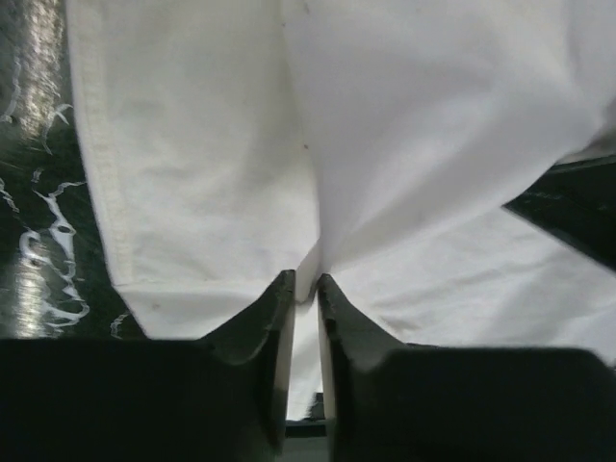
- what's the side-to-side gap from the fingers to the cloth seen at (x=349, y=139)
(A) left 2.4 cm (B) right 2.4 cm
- (B)
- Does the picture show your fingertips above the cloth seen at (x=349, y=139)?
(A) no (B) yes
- (A)
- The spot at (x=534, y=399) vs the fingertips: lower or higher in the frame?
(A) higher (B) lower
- (B)
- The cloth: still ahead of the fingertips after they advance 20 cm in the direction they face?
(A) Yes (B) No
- (B)
